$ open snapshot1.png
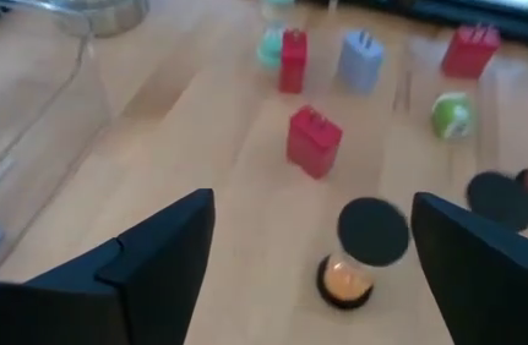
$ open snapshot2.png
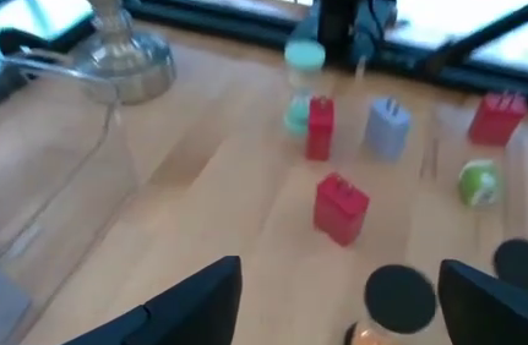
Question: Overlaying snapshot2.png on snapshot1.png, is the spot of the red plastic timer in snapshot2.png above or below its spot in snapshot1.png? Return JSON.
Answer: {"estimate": "below"}

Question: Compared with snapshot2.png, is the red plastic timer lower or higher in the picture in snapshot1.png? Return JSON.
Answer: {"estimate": "higher"}

